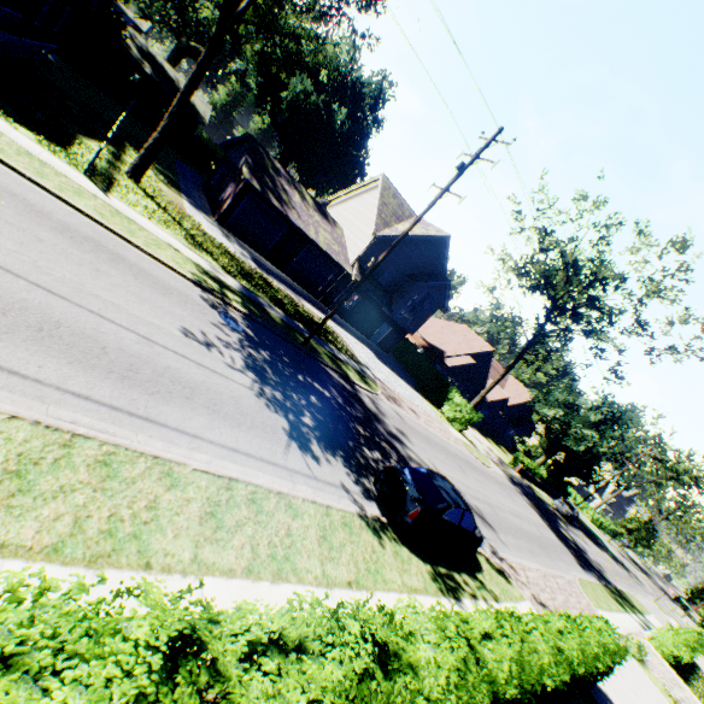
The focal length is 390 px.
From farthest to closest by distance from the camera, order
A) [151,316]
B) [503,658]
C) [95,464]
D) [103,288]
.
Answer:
[151,316] → [103,288] → [503,658] → [95,464]

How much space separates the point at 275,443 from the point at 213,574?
4.27 meters

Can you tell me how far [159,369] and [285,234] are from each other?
2160 centimetres

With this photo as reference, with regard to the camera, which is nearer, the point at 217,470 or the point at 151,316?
the point at 217,470

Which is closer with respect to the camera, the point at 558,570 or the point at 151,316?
the point at 151,316

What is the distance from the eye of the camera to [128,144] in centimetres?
2406

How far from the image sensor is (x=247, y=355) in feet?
40.6

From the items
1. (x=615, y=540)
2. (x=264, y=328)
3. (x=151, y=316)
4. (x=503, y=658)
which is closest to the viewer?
(x=503, y=658)

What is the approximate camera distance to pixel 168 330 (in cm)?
977

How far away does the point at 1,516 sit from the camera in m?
3.93

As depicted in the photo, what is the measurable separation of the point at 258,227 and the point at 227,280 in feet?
38.1

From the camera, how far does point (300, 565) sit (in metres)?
6.67

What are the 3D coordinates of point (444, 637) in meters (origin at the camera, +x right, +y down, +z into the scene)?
(1.28, 3.98, 5.34)

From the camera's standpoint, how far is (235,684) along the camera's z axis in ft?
9.34

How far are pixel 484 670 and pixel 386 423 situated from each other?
13.0 meters

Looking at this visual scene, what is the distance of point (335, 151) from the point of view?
198 feet

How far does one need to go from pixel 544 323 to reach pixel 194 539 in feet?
104

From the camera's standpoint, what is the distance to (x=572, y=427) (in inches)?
1820

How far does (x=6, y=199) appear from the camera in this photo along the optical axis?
8903 mm

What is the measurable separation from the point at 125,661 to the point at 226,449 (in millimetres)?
5526

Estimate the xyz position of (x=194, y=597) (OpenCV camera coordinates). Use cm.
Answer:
(-203, 316, 483)

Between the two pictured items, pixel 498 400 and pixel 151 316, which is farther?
pixel 498 400

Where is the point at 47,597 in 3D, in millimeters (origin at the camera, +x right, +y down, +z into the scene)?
(-1880, 1515, 2287)
